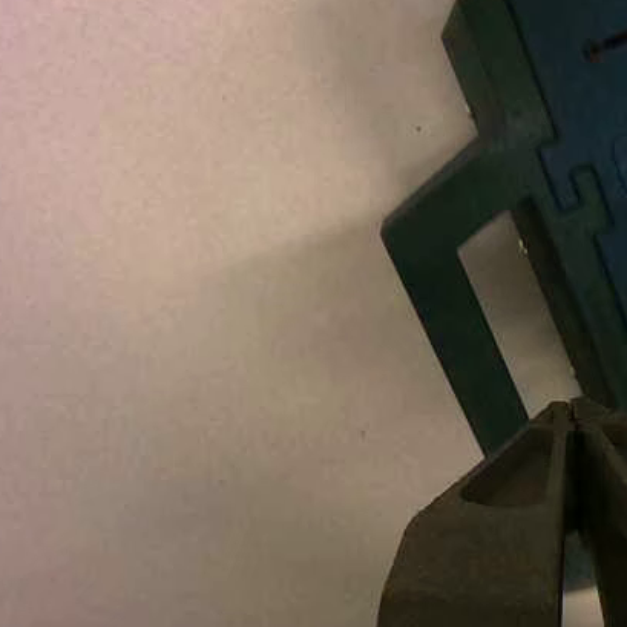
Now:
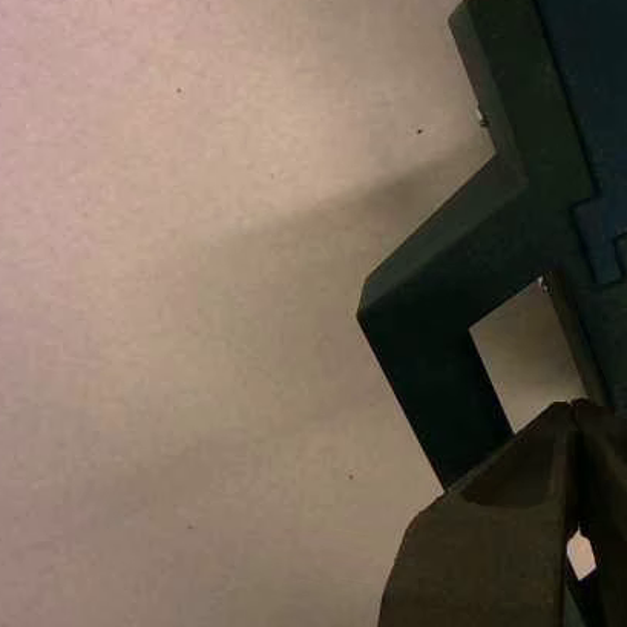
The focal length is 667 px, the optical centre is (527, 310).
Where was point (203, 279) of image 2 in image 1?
[239, 256]
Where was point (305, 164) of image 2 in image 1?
[326, 157]
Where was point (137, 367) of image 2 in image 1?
[181, 334]
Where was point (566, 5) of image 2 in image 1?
out of view
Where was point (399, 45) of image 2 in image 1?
[401, 58]
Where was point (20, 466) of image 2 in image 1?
[77, 427]
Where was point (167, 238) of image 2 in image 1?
[211, 221]
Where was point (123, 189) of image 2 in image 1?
[176, 180]
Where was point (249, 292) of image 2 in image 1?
[277, 266]
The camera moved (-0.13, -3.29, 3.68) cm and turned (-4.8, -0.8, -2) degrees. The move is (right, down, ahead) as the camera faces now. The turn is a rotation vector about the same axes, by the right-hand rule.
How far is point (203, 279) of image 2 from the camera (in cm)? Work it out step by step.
In image 1: (239, 256)
Lens distortion: small
With the camera's turn undone = (239, 256) rotated by (4.8, 0.8, 2) degrees = (250, 190)
Shift in y = 190 - 279 = -89 px
Pixels from centre = 190 - 310 = -120 px
Depth = (focal length · move down - pixels from centre · move ahead) / shift = (667 · (-3.29) - (-120) · 3.68) / (-89) = (-2194.43 - (-441.6)) / (-89) = -1752.83 / (-89) = 19.7 cm
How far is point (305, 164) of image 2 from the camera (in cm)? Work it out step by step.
In image 1: (326, 157)
Lens distortion: small
With the camera's turn undone = (326, 157) rotated by (4.8, 0.8, 2) degrees = (338, 91)
Shift in y = 91 - 164 = -73 px
Pixels from centre = 91 - 310 = -219 px
Depth = (focal length · move down - pixels from centre · move ahead) / shift = (667 · (-3.29) - (-219) · 3.68) / (-73) = (-2194.43 - (-805.92)) / (-73) = -1388.51 / (-73) = 19.0 cm
